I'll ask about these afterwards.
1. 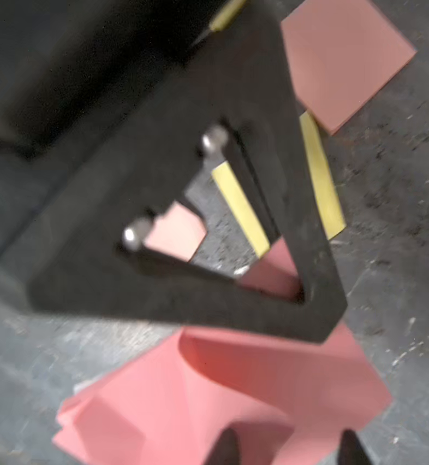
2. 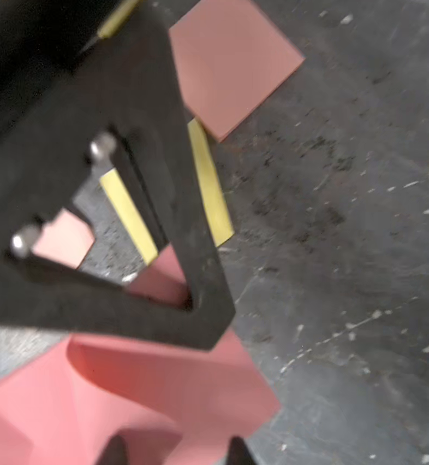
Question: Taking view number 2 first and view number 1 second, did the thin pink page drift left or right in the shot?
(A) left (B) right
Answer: B

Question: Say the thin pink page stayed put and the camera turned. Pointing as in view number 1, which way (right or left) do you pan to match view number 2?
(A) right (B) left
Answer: A

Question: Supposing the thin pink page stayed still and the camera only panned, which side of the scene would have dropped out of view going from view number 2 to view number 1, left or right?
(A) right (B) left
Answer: A

